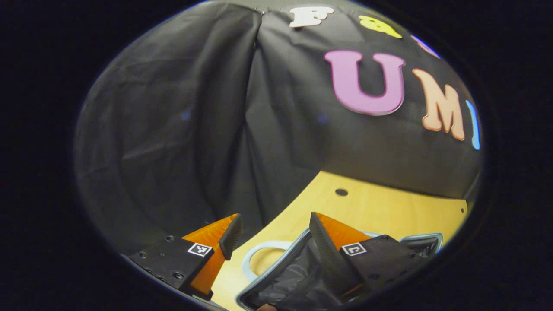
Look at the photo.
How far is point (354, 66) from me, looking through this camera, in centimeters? 34.7 cm.
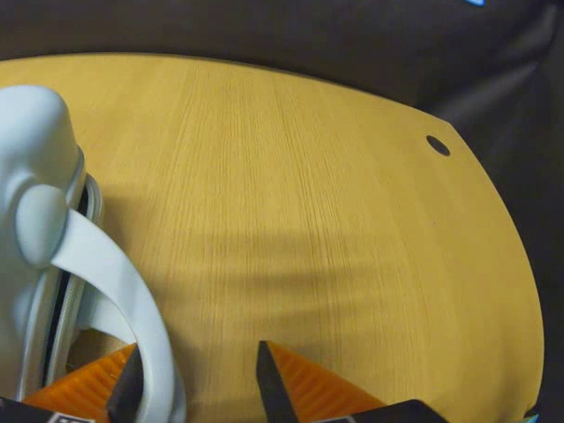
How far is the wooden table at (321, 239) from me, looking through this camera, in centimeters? 27.6 cm.
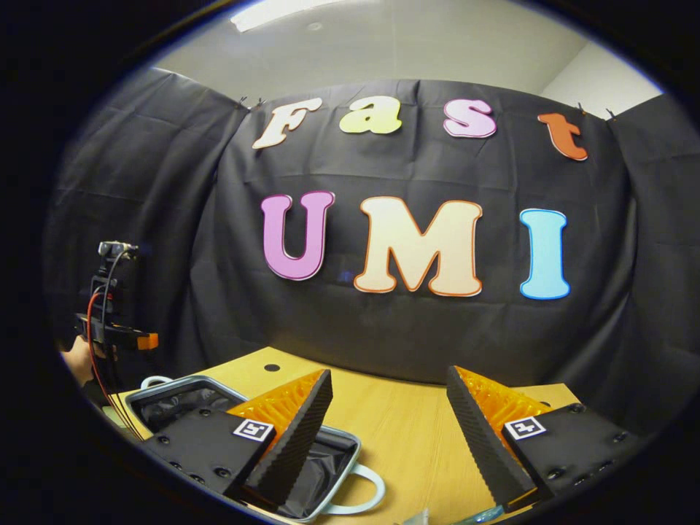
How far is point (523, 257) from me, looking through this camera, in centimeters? 54.6 cm.
